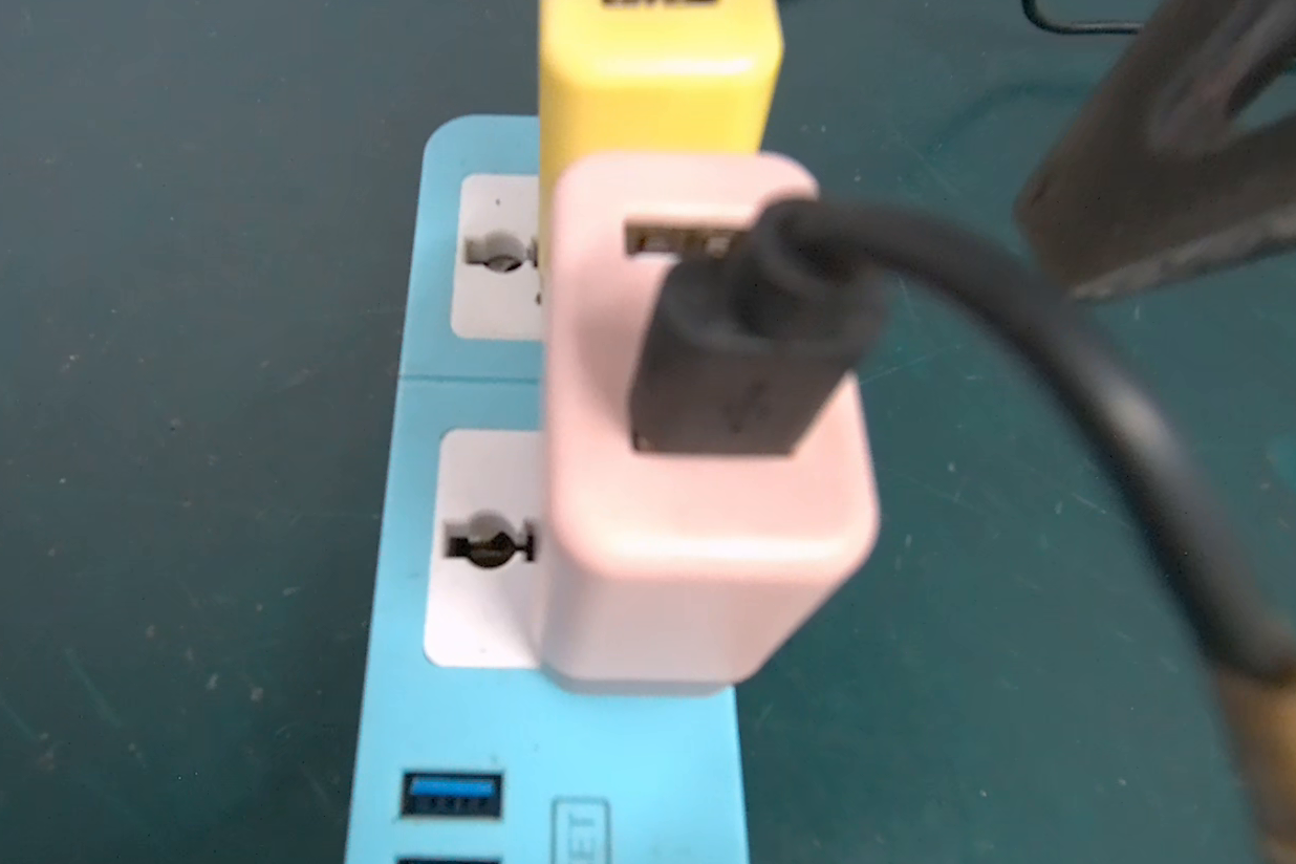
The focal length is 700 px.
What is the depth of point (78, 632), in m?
0.124
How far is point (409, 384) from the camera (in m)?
0.105
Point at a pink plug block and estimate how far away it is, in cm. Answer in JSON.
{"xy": [693, 558], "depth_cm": 5.9}
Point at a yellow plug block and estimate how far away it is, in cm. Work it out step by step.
Pixel: (657, 60)
Edges: (539, 82), (774, 82)
Size in the image = 774 - 539 = 235 px
True size ≈ 2.4 cm
Depth = focal length · true size / size in the image = 700 · 2.4 / 235 = 7.1 cm
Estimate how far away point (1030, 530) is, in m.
0.131
